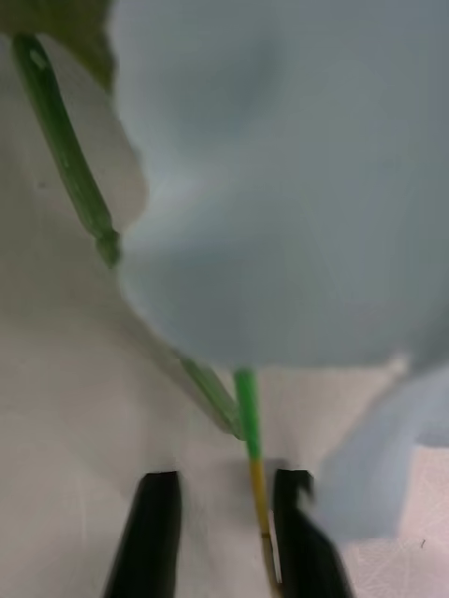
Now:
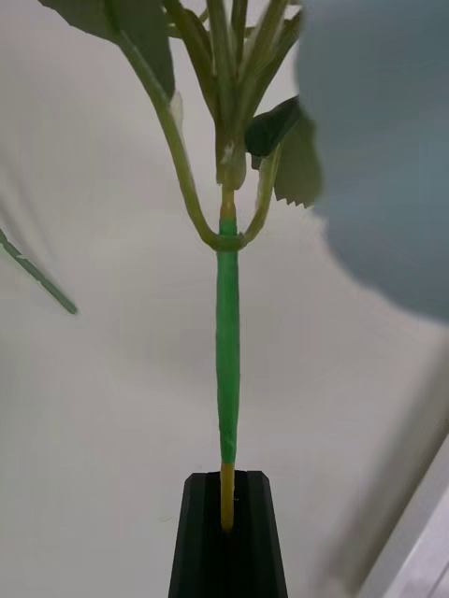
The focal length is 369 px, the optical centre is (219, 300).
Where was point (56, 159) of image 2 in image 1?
out of view
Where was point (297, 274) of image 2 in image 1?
out of view
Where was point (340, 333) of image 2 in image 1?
out of view
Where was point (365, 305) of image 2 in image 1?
out of view
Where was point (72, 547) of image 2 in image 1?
out of view
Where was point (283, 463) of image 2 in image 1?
out of view
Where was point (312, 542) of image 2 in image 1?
out of view
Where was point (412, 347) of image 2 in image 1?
out of view
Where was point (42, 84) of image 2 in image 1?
out of view
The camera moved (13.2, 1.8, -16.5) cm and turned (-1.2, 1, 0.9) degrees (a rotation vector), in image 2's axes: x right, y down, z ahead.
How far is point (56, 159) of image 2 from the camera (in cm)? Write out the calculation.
In image 1: out of view, so can't triangulate
Depth ≈ 23.8 cm
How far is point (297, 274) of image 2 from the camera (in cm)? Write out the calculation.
In image 1: out of view, so can't triangulate
Depth ≈ 26.4 cm
